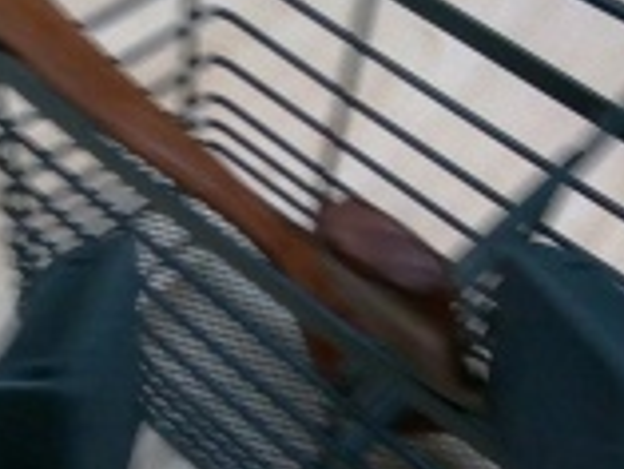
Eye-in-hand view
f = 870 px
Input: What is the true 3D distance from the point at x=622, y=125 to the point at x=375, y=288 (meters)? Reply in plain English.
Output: The direct distance between the point at x=622, y=125 and the point at x=375, y=288 works out to 0.058 metres.
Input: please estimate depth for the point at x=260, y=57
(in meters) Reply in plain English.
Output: In camera coordinates, the point at x=260, y=57 has a depth of 0.371 metres.
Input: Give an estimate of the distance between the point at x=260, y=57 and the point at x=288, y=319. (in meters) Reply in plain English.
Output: In the real scene, the point at x=260, y=57 and the point at x=288, y=319 are separated by 0.136 metres, point to point.
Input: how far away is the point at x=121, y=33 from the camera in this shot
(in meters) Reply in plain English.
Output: Relative to the camera, the point at x=121, y=33 sits at a depth of 0.371 metres.
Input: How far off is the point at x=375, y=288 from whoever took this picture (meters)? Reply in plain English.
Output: The distance between the lens and the point at x=375, y=288 is 0.185 metres.
